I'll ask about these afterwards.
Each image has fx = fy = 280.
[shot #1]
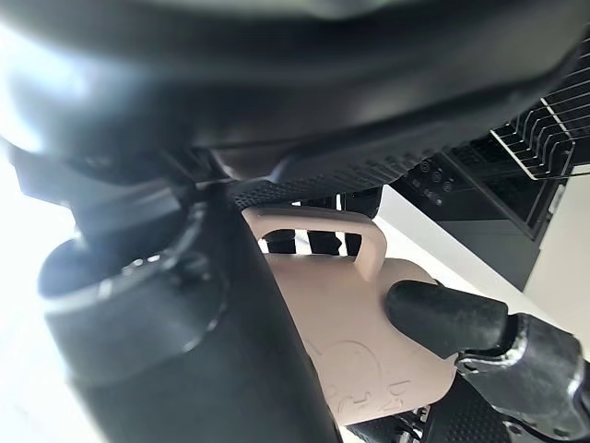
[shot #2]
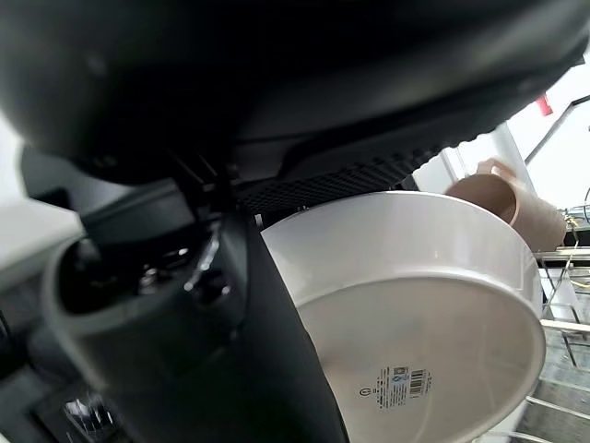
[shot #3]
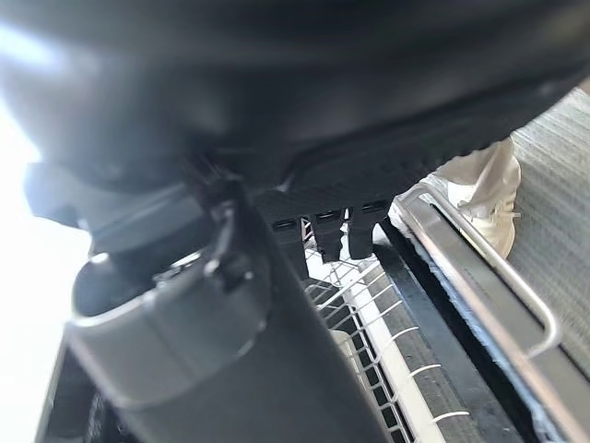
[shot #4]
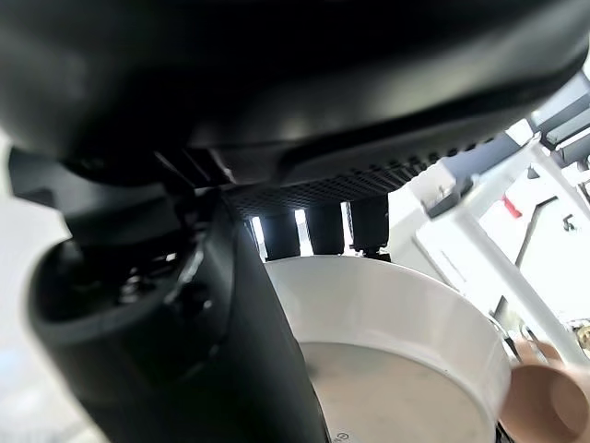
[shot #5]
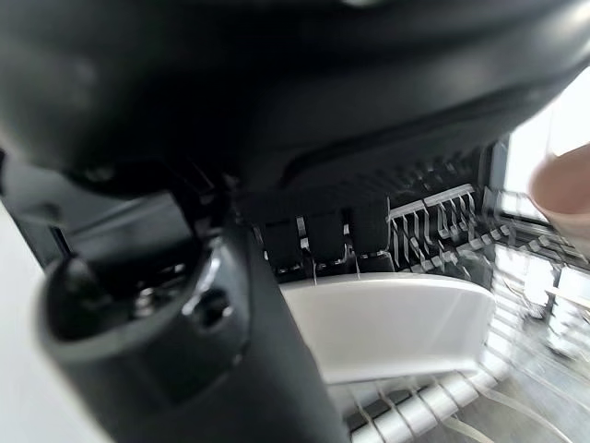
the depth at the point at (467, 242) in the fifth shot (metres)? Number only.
0.426
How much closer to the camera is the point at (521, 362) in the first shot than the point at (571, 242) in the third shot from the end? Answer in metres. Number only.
0.457
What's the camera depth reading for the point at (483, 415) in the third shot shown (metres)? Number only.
0.123
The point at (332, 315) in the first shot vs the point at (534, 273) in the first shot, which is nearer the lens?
point at (332, 315) in the first shot
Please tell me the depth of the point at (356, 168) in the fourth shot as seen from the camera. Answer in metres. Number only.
0.068
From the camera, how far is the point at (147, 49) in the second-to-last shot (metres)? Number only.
0.040
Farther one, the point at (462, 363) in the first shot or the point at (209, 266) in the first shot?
point at (462, 363) in the first shot
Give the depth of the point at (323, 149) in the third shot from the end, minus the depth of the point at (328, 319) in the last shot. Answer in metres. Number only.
-0.046
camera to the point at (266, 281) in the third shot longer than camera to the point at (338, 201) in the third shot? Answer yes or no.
No.
